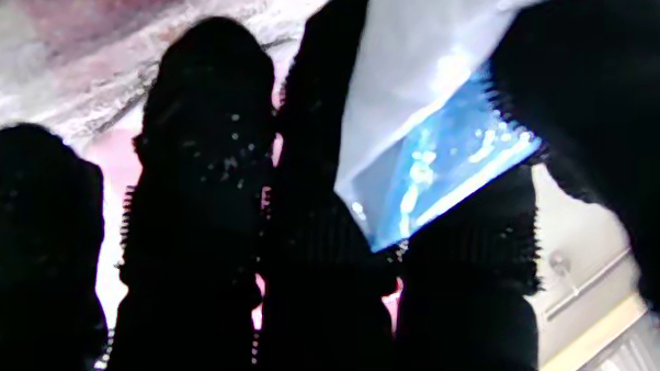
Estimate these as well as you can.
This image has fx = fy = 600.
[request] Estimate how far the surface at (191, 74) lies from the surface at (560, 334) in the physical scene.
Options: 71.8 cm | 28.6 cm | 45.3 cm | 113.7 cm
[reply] 71.8 cm
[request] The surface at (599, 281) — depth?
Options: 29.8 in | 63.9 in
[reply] 29.8 in
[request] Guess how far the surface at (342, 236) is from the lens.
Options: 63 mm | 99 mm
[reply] 99 mm
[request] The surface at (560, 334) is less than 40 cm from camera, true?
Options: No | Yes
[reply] No
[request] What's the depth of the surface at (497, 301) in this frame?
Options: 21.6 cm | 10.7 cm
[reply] 10.7 cm
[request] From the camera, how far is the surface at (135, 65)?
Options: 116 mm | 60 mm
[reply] 116 mm
